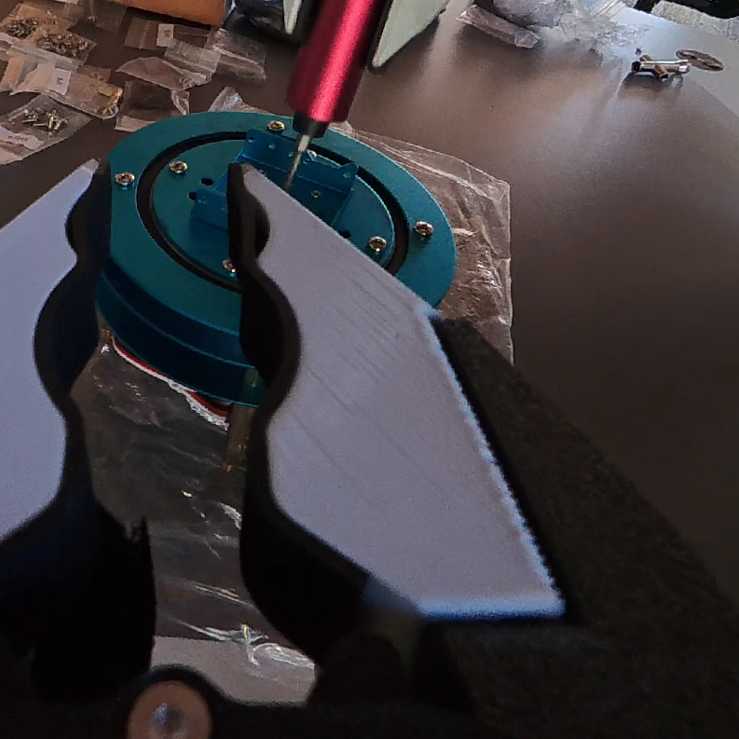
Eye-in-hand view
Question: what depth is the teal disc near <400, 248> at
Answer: about 0.25m

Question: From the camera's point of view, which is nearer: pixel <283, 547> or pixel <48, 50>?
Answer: pixel <283, 547>

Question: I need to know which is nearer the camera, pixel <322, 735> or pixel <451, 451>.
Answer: pixel <322, 735>

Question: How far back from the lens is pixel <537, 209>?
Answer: about 0.43m

